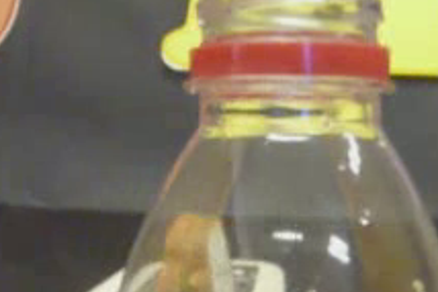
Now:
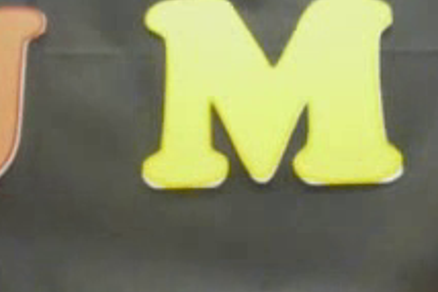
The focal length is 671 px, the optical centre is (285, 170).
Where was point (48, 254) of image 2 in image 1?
[37, 150]
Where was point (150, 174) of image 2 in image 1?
[171, 53]
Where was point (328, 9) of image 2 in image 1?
out of view
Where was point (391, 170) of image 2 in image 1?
out of view
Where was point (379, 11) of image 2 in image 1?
out of view
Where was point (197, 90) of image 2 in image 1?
out of view
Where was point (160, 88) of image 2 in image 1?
out of view
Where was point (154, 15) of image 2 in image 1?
out of view
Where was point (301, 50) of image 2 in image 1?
out of view
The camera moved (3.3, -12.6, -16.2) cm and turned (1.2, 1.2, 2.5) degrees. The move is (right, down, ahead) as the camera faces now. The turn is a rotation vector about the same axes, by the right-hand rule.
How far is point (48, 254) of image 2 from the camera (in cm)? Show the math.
In image 1: (37, 150)
Lens distortion: too large to triangulate
Estimated depth: about 84.1 cm
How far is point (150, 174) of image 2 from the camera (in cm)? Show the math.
In image 1: (171, 53)
Lens distortion: too large to triangulate
Estimated depth: about 86.0 cm
